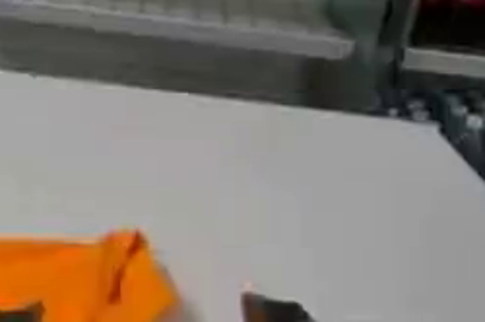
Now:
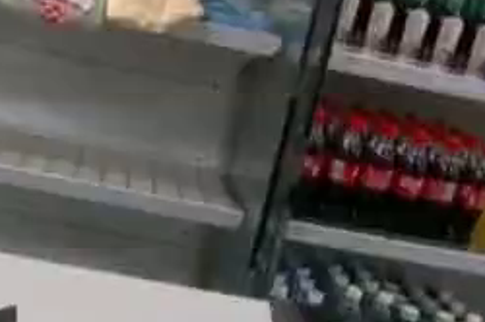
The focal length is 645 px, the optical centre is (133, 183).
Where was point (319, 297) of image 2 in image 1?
[436, 129]
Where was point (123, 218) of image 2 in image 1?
[219, 61]
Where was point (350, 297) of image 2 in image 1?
[469, 128]
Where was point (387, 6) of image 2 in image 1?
out of view
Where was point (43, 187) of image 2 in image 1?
[139, 30]
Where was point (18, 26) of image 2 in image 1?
out of view
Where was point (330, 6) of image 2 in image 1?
out of view
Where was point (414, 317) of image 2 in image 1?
out of view
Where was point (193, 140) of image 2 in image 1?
out of view
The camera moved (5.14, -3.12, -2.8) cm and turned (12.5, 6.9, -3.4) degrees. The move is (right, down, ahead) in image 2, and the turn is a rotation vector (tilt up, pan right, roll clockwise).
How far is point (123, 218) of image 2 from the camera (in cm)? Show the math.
Same point in image 1: (219, 61)
Lens distortion: small
Corrected for the turn = (219, 61) rotated by (-12.5, -6.9, 3.4) degrees = (143, 207)
Shift in x = 143 − 123 = 20 px
Pixels from centre = 143 − 133 = 10 px
Depth = (focal length × move right − pixels from centre × move ahead) / shift = (645 × 5.14 − 10 × (-2.8)) / 20 = (3315.3 − (-28)) / 20 = 3343.3 / 20 = 167.2 cm
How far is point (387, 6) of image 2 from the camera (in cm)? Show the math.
Same point in image 1: out of view, so can't triangulate
Depth by eye ≈ 127.0 cm
